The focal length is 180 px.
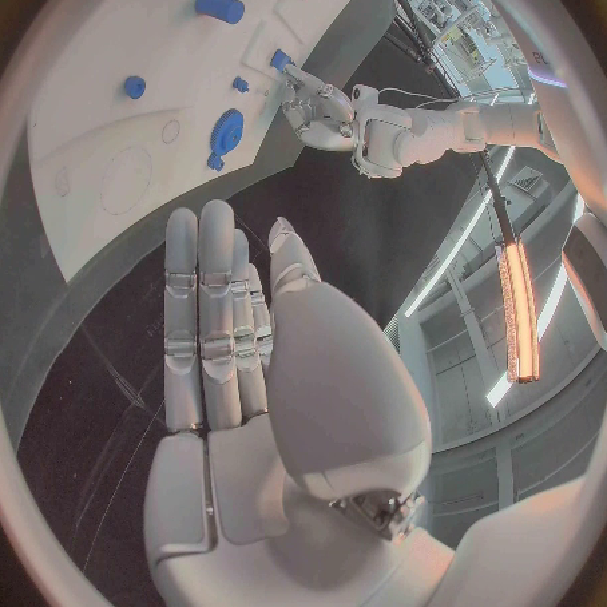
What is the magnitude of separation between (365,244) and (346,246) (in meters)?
0.126

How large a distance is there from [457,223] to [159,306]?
365.0 cm

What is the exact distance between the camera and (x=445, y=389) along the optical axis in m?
2.065

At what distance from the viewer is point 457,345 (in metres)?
2.118

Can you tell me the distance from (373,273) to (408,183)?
537 mm

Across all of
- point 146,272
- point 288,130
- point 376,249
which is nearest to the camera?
point 288,130

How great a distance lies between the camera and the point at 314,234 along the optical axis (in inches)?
43.19

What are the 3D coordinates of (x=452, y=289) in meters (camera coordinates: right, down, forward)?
(2.297, -0.168, 2.218)

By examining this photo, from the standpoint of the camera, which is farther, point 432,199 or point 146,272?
point 432,199

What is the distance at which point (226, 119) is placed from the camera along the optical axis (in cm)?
17.6

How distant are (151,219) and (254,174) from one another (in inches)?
12.63

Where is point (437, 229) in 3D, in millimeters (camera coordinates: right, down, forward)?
(956, -420, 1031)

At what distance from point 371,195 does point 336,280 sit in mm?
499

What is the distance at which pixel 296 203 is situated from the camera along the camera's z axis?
1014mm

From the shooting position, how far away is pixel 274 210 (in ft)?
3.354

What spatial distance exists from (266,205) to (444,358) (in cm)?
293.6

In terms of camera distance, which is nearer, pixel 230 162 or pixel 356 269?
pixel 230 162

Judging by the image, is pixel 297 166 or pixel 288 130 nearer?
pixel 288 130

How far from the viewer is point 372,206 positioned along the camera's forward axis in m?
1.002

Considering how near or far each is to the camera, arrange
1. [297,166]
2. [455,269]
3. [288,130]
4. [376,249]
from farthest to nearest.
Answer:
[455,269]
[376,249]
[297,166]
[288,130]

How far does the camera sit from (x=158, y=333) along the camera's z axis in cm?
55.1

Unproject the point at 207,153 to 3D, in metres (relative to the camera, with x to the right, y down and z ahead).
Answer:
(-0.138, -0.175, 0.204)

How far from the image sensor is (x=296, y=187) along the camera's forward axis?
97.3 centimetres
